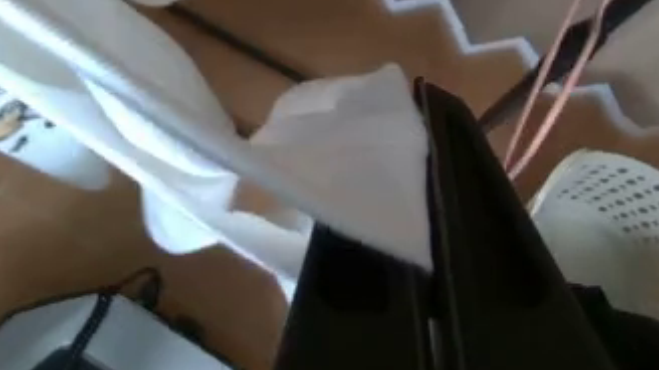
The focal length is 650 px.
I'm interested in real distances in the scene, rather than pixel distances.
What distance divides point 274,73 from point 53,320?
64.1 centimetres

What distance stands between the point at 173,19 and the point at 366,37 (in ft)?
1.353

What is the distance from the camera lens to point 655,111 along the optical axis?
134.3 centimetres

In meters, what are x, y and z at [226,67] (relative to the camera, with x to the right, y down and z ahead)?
(-0.216, -0.250, 1.376)

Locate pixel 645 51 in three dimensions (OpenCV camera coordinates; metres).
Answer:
(0.598, -0.252, 1.185)

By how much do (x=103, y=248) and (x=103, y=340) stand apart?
303 mm

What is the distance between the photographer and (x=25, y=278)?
127.8 centimetres

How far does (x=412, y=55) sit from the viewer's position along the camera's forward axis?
1410 millimetres

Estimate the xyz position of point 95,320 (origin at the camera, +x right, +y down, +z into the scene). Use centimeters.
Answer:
(-35.6, 20.5, 103.2)

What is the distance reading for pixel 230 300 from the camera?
1.303m

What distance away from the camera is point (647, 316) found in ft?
3.809

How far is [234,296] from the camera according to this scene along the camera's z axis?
1.306 meters

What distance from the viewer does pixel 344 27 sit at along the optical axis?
1.414m

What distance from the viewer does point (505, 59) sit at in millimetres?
1427

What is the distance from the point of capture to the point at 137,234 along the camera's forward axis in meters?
1.304
